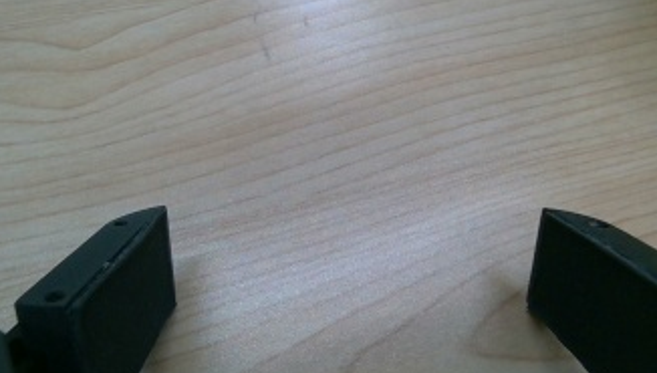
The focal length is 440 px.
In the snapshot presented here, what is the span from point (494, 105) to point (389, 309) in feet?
0.232

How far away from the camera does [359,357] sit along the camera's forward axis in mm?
96

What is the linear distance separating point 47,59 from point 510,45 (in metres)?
0.150

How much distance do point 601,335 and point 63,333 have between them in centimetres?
8.3

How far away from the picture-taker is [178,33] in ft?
0.478

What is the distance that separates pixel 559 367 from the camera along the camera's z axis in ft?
0.315

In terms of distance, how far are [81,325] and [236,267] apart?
4.7 cm

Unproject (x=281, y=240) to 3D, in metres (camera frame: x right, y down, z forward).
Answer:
(-0.012, 0.014, 0.110)

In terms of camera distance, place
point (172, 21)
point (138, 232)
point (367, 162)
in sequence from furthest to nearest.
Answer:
point (172, 21), point (367, 162), point (138, 232)

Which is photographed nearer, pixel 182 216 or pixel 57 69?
pixel 182 216

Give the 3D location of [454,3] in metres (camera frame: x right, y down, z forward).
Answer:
(0.044, -0.064, 0.156)

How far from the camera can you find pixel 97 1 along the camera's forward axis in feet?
0.501

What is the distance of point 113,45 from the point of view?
0.142m

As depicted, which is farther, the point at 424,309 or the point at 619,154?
the point at 619,154

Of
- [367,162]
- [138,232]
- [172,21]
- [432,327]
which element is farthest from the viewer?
[172,21]

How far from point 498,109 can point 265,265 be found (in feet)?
0.270

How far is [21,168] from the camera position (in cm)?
11.8

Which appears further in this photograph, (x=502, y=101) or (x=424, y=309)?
(x=502, y=101)

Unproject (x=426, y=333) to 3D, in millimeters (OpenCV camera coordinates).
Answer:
(22, 34, 99)

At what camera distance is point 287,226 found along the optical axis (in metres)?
0.112

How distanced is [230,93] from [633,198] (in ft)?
0.380

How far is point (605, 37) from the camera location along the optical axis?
0.149 m

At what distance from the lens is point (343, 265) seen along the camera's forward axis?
0.350 ft
